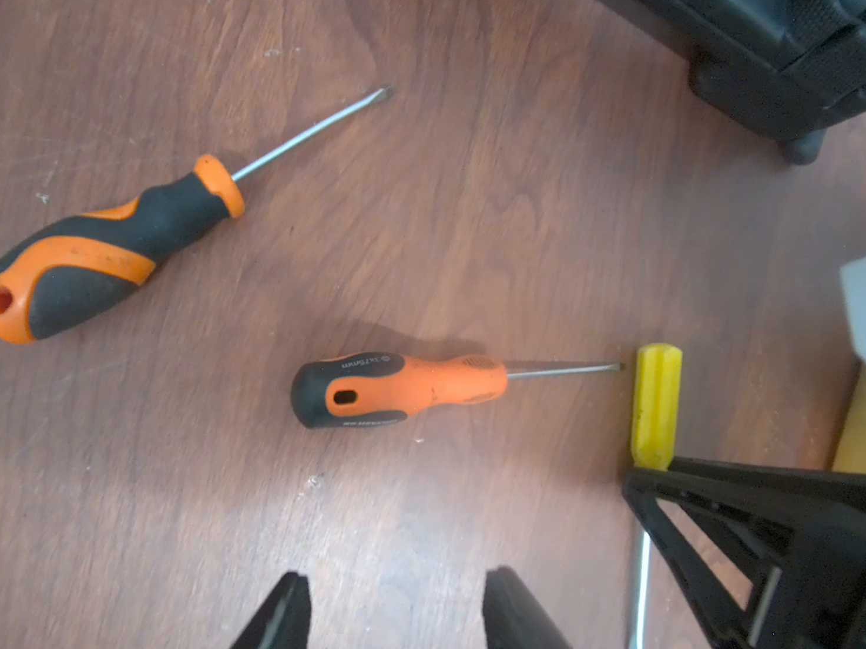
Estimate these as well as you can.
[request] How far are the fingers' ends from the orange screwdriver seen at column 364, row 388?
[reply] 58 millimetres away.
